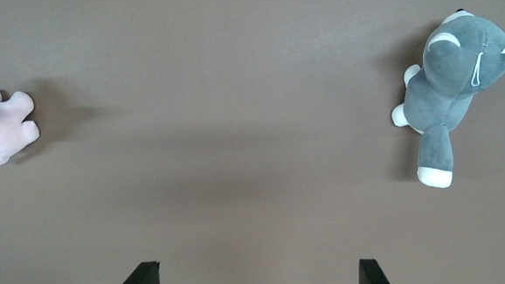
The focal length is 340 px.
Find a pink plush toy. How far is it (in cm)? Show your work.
Position in the image: (18, 134)
Endpoints: (19, 92), (19, 150)
Size in pixels = 150 − 92 = 58 px
True size ≈ 10.6 cm
Distance from the camera = focal length × true size ÷ size in pixels = 340 × 10.6 ÷ 58 = 62.1 cm
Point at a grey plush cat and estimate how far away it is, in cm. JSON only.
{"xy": [468, 53], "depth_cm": 45.7}
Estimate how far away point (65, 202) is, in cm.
66.7
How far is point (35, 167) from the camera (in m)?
0.655
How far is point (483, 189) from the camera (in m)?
0.646
